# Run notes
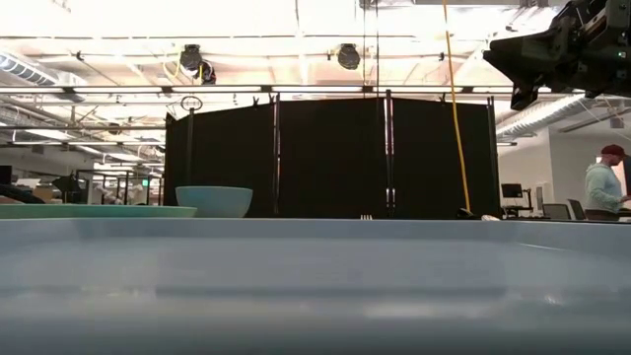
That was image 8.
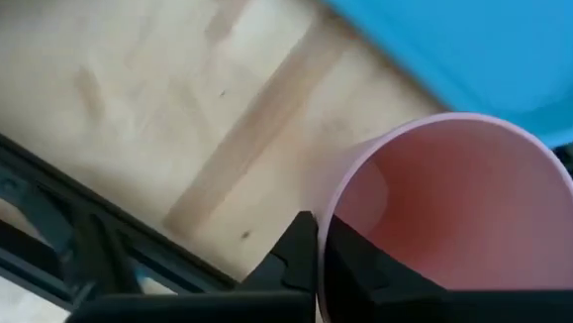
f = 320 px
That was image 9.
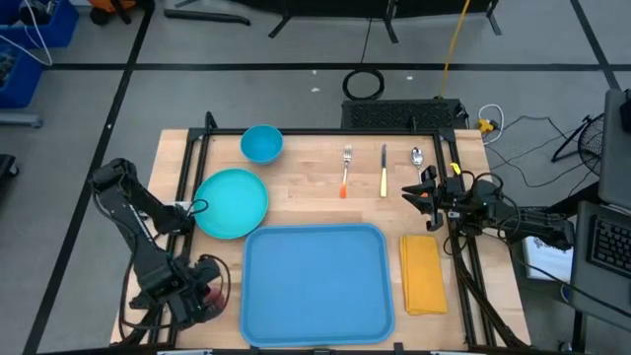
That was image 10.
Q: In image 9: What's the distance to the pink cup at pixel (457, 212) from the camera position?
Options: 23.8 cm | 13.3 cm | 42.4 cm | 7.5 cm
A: 13.3 cm
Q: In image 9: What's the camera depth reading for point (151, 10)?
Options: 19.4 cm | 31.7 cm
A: 19.4 cm
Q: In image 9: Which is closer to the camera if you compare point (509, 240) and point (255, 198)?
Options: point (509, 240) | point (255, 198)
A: point (509, 240)
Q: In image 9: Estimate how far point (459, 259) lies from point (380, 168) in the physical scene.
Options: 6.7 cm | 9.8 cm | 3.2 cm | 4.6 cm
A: 6.7 cm
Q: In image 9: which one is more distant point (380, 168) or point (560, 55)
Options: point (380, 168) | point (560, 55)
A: point (560, 55)
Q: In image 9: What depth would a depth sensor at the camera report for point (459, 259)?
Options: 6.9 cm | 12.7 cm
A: 12.7 cm
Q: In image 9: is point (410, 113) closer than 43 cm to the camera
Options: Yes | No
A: Yes
